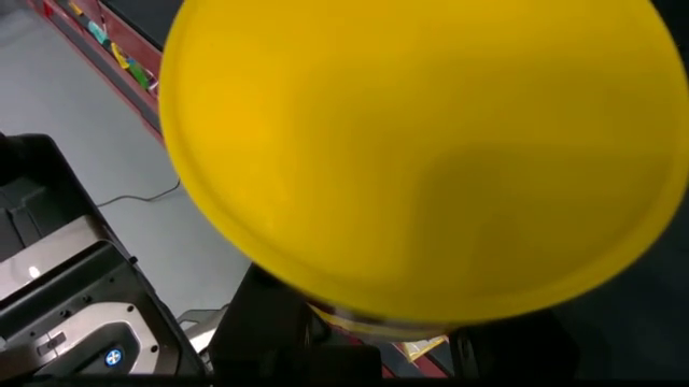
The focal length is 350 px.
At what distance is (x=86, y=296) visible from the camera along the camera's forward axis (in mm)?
418

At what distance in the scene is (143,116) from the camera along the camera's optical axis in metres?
1.53

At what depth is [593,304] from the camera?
24.5 cm

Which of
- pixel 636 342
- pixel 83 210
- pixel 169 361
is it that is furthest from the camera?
pixel 83 210

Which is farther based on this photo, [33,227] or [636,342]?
[33,227]

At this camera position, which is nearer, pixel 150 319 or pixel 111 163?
pixel 150 319

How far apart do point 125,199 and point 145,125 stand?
0.35m

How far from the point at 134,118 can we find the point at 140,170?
0.28 m

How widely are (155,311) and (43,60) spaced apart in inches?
78.27

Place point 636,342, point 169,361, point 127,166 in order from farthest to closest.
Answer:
point 127,166 > point 169,361 > point 636,342

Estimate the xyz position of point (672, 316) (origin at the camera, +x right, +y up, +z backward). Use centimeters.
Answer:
(21.9, -8.1, -23.5)

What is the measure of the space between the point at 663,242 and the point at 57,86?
220.3cm

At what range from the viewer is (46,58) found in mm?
1739

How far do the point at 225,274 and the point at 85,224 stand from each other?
82.8 cm

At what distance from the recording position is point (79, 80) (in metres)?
1.68

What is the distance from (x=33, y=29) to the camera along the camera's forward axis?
182.0 centimetres

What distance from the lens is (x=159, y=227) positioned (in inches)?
53.13

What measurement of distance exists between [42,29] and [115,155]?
37.59 inches

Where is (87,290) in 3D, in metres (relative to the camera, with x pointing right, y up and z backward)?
(-0.306, -0.116, -0.423)

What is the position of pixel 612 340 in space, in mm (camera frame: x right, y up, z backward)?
(182, -98, -238)

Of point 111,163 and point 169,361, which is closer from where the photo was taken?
point 169,361

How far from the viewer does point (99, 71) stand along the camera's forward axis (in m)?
1.65

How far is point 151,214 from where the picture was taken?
1.38 metres
